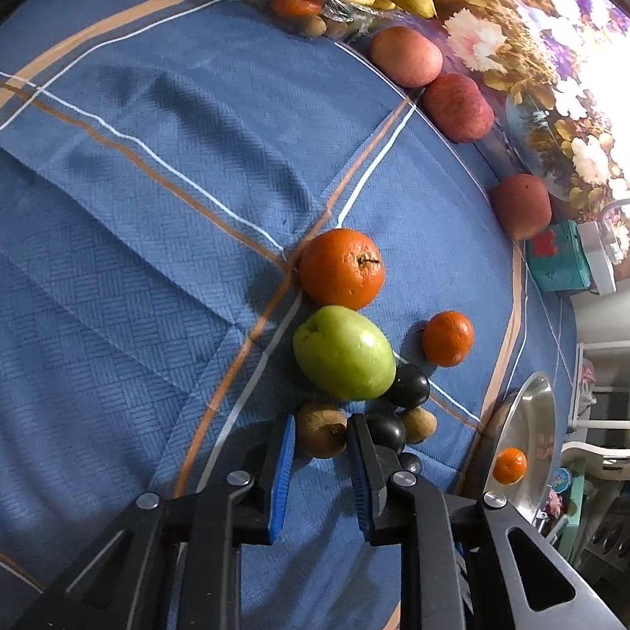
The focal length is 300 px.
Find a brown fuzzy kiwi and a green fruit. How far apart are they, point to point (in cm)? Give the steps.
Brown fuzzy kiwi: pixel (321, 425), depth ≈ 12.9 cm
Green fruit: pixel (346, 356), depth ≈ 11.8 cm
Offset across the image ≈ 3.2 cm
Depth offset = 12.9 − 11.8 = 1.1 cm
Total distance = √(offset across the image² + depth offset²) = √(3.2² + 1.1²) = 3.4 cm
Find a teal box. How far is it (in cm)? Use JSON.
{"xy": [555, 253], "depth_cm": 28.9}
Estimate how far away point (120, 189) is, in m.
0.098
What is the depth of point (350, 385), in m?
0.123
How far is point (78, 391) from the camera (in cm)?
8.9
